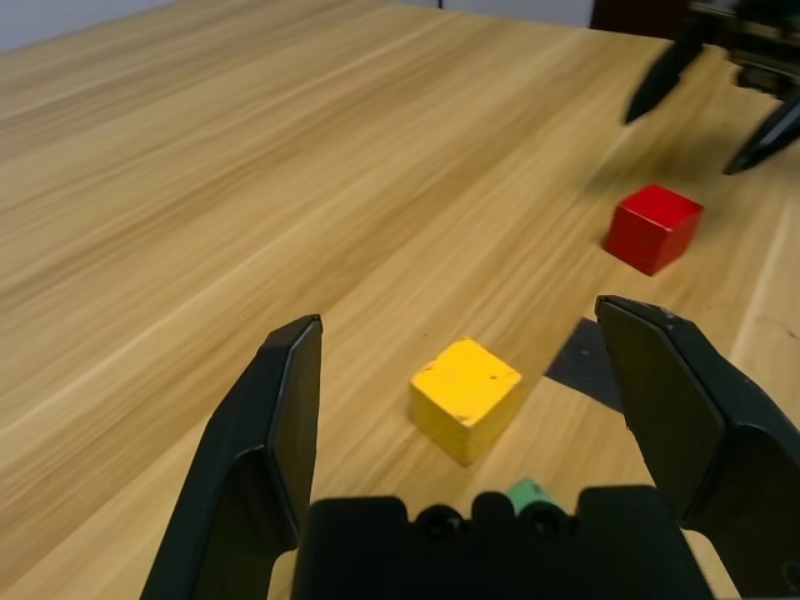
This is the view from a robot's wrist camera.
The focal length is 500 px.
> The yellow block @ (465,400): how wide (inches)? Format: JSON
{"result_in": 2.0}
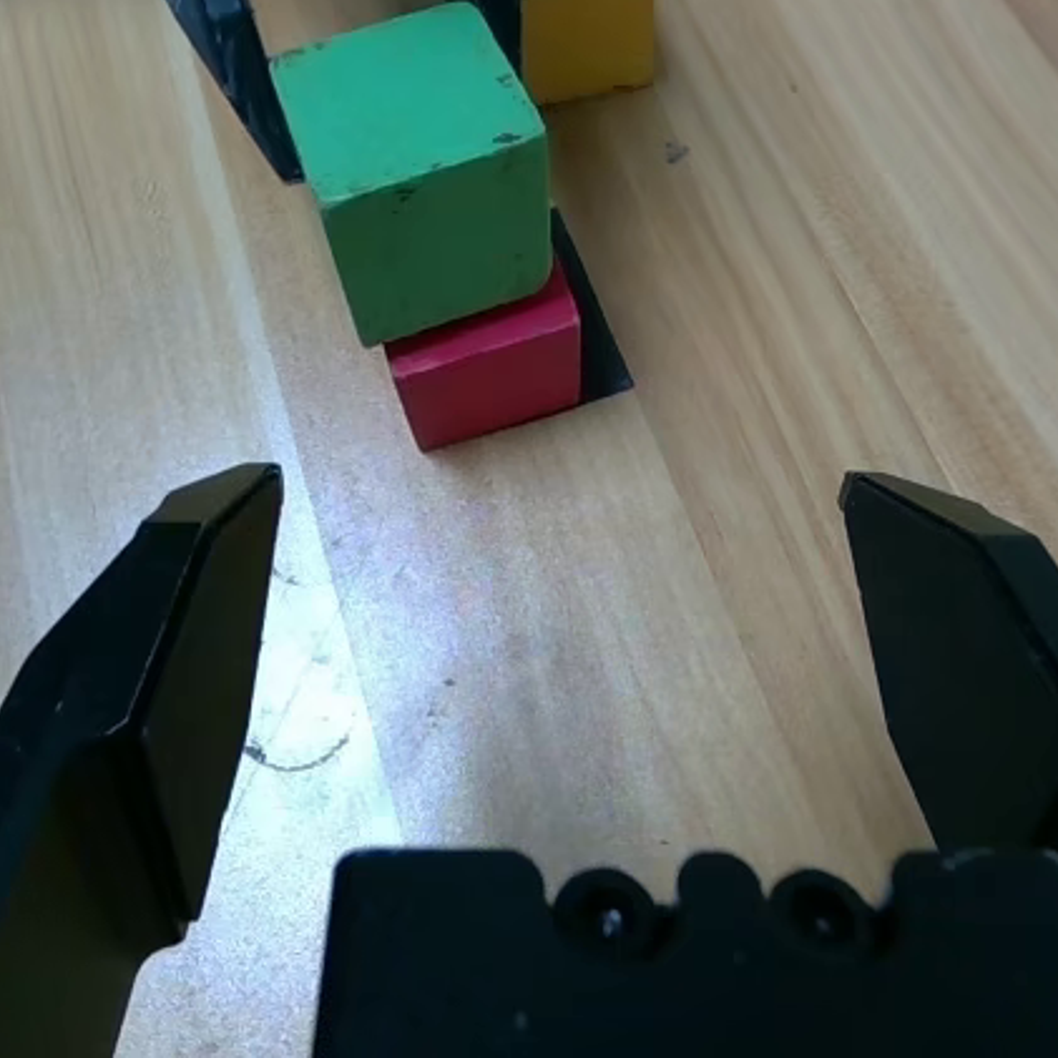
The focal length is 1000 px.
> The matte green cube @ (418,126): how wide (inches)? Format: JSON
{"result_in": 1.6}
